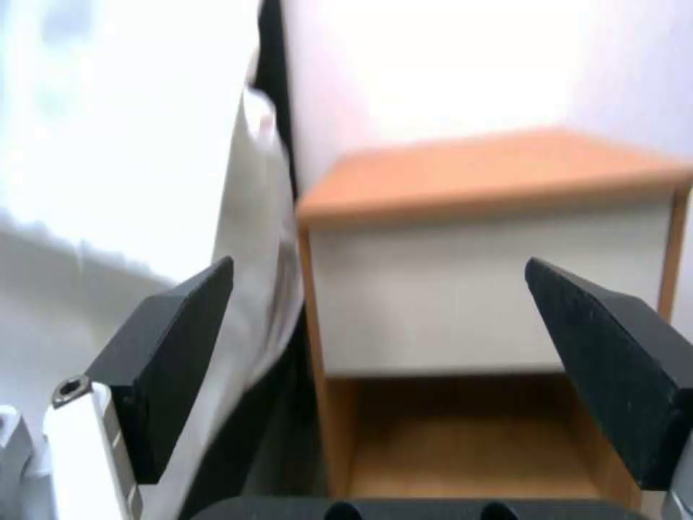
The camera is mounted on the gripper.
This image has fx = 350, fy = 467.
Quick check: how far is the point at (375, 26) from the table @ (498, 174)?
around 37.0 centimetres
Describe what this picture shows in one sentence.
A robot gripper's view of a small wooden cabinet with a white front panel and an open space below, standing against a pale wall next to draped white fabric.
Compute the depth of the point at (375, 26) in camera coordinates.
around 63.4 centimetres
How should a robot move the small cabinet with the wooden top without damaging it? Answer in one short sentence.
Grip it firmly by its solid sides and move it slowly, keeping it upright.
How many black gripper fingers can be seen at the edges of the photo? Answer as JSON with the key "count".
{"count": 2}
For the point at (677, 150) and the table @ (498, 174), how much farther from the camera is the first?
around 23.5 centimetres
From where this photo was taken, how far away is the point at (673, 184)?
around 30.8 centimetres
